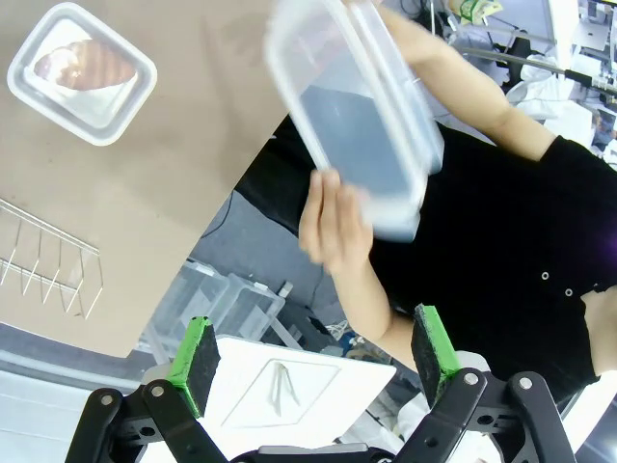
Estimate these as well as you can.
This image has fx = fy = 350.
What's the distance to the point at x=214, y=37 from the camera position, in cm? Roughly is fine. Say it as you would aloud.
Forty-seven centimetres

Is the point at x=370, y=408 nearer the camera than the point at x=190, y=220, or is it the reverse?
The point at x=190, y=220

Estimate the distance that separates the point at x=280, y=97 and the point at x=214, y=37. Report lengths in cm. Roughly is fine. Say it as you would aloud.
Seventeen centimetres

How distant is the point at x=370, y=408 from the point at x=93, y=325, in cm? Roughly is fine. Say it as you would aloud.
Two hundred ninety-nine centimetres

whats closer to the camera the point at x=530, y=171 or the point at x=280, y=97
The point at x=530, y=171

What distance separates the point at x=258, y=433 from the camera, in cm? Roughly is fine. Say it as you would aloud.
One hundred nine centimetres

